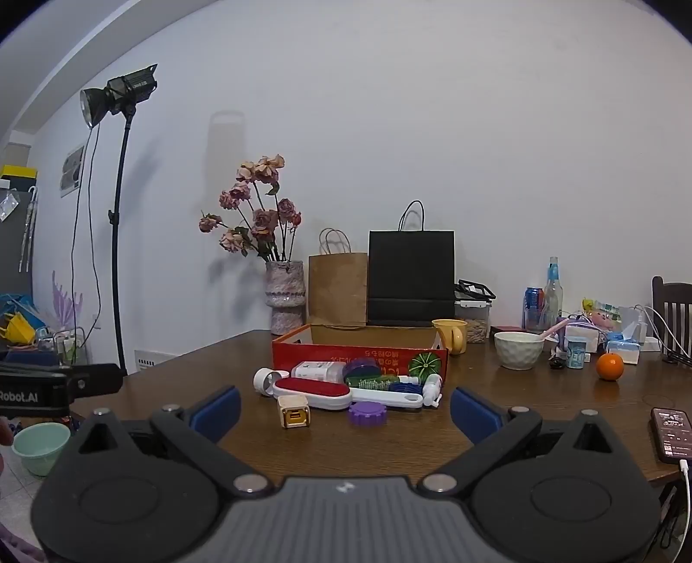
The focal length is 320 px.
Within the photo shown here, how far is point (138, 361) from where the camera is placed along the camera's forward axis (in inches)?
54.27

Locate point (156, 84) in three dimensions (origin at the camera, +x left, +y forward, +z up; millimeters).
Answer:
(751, 851, 894)

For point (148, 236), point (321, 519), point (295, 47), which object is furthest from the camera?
point (148, 236)

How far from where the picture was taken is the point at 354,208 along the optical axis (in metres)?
1.035

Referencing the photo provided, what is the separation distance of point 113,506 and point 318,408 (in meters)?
0.442

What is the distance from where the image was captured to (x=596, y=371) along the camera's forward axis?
518mm

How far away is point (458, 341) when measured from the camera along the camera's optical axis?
0.729 m

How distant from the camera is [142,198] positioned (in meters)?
1.268

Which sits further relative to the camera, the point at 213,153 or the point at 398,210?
the point at 213,153

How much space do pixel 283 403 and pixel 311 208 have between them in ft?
2.675

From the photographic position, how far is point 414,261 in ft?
2.965

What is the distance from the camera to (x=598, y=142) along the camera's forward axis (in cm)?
77.1

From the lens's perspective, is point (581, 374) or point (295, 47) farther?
point (295, 47)

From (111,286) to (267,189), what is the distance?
1060 millimetres

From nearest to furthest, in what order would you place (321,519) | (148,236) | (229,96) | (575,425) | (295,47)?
(321,519), (575,425), (295,47), (229,96), (148,236)

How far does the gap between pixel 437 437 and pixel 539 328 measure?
0.621 m

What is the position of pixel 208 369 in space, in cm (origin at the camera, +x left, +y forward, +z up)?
(30.7, 65.4, -12.3)

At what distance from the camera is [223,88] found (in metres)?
1.101

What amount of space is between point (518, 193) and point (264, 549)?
1109mm

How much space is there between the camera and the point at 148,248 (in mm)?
1284

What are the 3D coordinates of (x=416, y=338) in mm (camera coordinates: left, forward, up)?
(-167, 774, -62)

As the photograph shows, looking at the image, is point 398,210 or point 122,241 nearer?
point 398,210

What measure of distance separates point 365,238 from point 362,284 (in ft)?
0.546
